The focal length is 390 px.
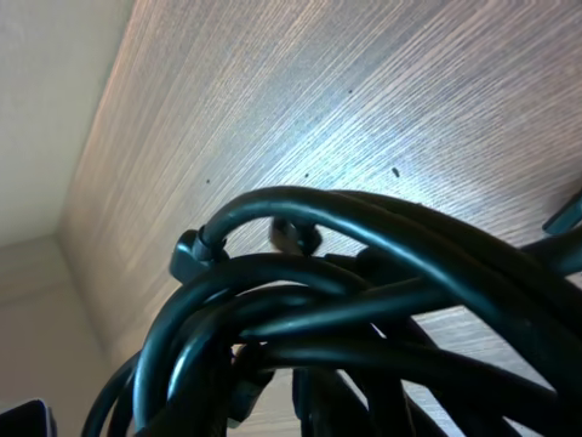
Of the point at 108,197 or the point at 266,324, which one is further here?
the point at 108,197

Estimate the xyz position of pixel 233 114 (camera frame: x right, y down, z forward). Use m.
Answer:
(-0.050, -0.089, 0.335)

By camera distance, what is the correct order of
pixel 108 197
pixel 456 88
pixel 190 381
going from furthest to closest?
1. pixel 108 197
2. pixel 456 88
3. pixel 190 381

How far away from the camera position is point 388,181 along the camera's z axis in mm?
253

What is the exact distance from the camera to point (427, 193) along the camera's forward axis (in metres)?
0.24

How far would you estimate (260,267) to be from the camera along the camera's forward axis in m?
0.09

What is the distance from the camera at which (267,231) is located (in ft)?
1.13

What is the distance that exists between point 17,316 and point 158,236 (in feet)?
1.57

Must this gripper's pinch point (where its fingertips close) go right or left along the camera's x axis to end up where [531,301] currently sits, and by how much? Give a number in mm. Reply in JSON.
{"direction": "right", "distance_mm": 47}

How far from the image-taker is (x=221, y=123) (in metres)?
0.35

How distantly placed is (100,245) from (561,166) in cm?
65.1

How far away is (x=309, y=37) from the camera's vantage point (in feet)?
0.86

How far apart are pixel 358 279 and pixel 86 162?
61.9 cm

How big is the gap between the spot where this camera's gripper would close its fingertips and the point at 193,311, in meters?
0.02

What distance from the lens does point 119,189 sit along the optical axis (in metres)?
0.54

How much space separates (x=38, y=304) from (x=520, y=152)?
34.35 inches

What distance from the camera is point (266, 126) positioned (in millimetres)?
313

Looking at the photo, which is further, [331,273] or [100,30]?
[100,30]

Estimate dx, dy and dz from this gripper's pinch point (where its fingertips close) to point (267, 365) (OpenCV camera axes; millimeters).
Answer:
(1, -1, -4)

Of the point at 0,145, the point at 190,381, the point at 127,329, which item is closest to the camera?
the point at 190,381

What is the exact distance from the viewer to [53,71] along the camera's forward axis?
1.391 ft

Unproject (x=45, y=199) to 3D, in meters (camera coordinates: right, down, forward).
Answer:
(-0.447, -0.034, 0.685)

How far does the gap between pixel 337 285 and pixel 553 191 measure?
0.16 m

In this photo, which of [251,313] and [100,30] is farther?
[100,30]

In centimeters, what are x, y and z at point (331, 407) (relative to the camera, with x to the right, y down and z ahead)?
(0.7, 3.2, 6.8)

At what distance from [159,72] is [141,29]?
5.0 cm

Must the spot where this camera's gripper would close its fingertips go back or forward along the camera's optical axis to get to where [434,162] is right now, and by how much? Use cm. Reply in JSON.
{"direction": "forward", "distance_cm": 13.5}
